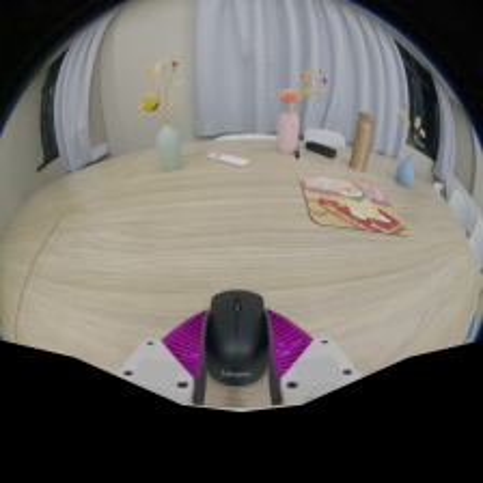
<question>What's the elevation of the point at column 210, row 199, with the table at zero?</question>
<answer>0.0 inches</answer>
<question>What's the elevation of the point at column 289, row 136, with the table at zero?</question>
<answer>2.6 inches</answer>
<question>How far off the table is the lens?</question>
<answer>7.8 inches</answer>
